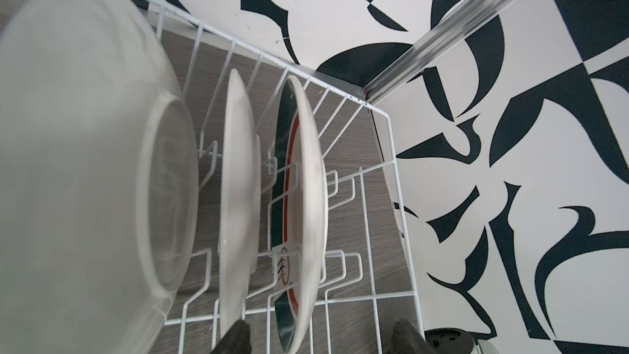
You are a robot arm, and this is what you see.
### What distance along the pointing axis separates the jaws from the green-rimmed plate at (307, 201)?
approx. 4.9cm

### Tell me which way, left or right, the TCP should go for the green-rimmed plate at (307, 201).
left

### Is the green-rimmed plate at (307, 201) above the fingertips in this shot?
yes

